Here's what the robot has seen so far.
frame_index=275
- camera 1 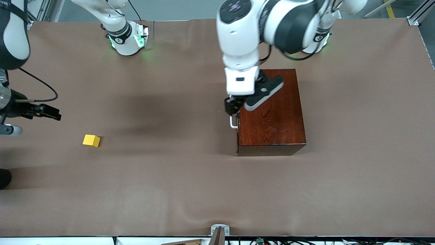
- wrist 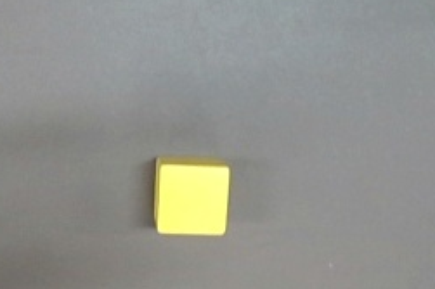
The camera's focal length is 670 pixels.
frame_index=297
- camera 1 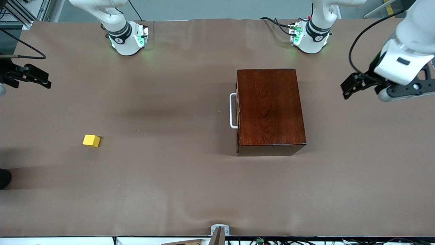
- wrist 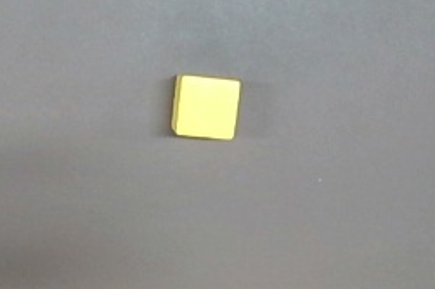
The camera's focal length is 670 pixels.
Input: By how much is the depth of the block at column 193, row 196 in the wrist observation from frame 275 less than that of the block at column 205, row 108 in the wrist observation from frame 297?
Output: 86 millimeters.
